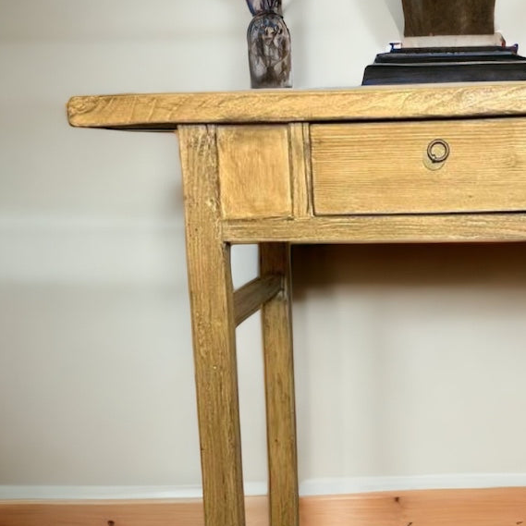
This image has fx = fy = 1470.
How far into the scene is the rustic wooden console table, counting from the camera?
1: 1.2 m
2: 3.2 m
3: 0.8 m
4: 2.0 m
4

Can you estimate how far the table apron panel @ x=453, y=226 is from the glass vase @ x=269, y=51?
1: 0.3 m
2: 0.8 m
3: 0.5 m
3

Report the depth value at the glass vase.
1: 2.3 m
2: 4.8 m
1

